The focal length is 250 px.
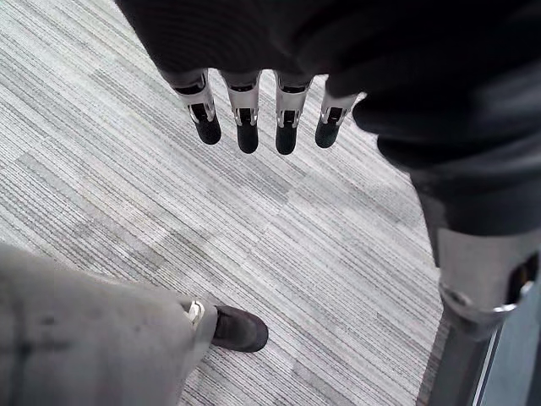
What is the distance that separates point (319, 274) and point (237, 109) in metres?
0.461

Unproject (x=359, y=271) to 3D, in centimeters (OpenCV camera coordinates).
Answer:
(18.2, 13.8, 57.6)

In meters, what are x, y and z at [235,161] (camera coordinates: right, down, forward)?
(-0.100, -0.114, 0.599)

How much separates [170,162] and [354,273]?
1.549 ft

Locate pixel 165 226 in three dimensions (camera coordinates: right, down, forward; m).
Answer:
(-0.225, 0.032, 0.512)

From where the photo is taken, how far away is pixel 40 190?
479 mm

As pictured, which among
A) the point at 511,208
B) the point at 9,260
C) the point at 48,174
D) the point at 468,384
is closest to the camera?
the point at 511,208

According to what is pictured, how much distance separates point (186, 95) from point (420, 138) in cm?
10.5

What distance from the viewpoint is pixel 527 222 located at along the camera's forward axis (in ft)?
0.201

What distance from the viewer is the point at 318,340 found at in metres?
0.506

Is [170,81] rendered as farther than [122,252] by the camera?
No

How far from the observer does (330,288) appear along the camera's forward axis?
0.547 m

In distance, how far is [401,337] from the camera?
547 mm

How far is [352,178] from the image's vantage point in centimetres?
66.1

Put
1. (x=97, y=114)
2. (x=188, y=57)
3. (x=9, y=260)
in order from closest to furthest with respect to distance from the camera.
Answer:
1. (x=188, y=57)
2. (x=9, y=260)
3. (x=97, y=114)

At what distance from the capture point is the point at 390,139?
0.228ft

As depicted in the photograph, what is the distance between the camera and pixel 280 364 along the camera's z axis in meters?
0.476

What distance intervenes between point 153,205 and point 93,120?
23.1 centimetres

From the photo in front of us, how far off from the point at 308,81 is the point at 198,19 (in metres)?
0.070

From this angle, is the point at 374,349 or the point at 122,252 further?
the point at 374,349

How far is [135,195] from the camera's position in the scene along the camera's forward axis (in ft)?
1.699

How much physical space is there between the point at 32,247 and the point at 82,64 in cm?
42.3
